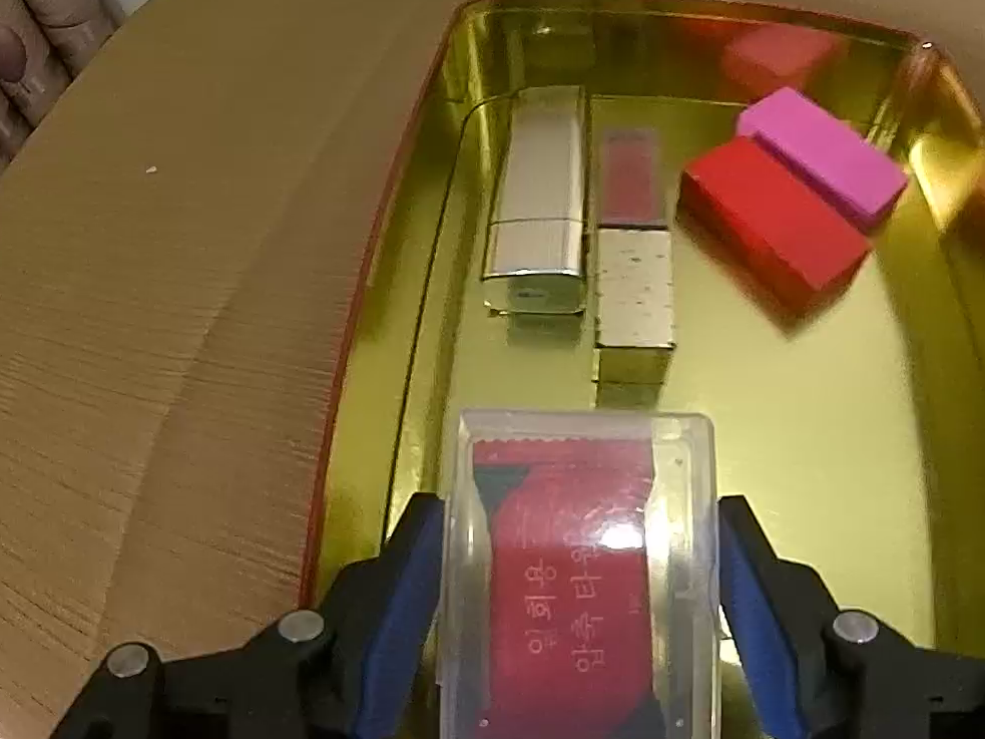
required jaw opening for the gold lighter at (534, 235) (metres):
0.027
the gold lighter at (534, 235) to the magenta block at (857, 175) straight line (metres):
0.114
